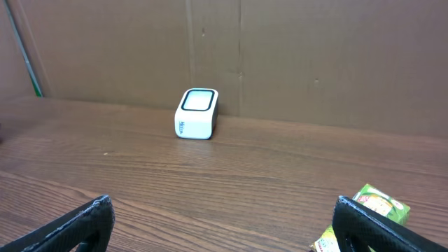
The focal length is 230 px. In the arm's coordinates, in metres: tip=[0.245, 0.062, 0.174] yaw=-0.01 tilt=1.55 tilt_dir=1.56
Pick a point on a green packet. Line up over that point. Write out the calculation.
Green packet: at (374, 199)
Going straight down, the gripper lands: below the picture
Offset right in the picture: about 0.188 m
Offset up in the picture: about 0.144 m
Picture right, in the arm's axes = (cos(yaw), sin(yaw)) = (cos(-0.01), sin(-0.01)) = (1.000, -0.010)
Picture up, in the arm's axes = (-sin(yaw), cos(yaw)) = (0.010, 1.000)
Move = offset right * picture right + offset up * picture up = 0.188 * (1.000, -0.010) + 0.144 * (0.010, 1.000) = (0.189, 0.142) m
Target = tip + move = (0.245, 0.062) + (0.189, 0.142) = (0.434, 0.204) m
Length of the move = sqrt(0.189^2 + 0.142^2) = 0.236 m
Lined up already (within 0.02 m)? 0.236 >= 0.02, so no
